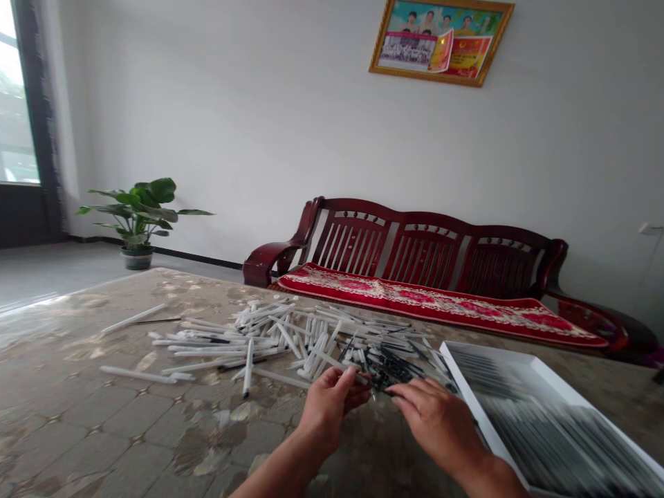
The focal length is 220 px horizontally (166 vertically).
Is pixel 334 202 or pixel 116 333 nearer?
pixel 116 333

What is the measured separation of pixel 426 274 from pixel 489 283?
0.440m

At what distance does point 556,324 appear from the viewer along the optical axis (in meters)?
1.055

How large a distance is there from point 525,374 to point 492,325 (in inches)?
21.54

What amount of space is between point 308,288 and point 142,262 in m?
1.417

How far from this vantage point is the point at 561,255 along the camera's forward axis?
1.288 m

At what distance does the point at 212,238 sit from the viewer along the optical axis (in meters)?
1.819

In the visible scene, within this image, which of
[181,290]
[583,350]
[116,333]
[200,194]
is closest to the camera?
[116,333]

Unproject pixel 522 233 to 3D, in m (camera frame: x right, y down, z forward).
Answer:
(1.301, -0.139, 1.346)

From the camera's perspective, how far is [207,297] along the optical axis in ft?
2.166

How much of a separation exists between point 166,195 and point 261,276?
3.906 feet

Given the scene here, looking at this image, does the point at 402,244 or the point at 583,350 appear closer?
the point at 583,350

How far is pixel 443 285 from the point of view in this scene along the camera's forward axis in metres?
1.416

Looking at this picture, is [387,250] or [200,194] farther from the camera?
[200,194]

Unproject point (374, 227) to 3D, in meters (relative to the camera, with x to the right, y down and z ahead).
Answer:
(0.294, -0.197, 1.453)

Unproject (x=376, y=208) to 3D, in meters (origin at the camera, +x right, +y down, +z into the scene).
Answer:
(0.303, -0.368, 1.444)

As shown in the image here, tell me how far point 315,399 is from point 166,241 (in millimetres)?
1857

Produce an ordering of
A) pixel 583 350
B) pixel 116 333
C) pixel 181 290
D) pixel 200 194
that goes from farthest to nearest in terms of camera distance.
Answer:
pixel 200 194, pixel 583 350, pixel 181 290, pixel 116 333

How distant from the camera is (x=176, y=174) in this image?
1730mm

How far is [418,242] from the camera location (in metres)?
1.423

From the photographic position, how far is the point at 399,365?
46.7 cm

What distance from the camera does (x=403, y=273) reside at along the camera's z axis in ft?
4.760

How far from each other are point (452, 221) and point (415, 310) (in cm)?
90.5
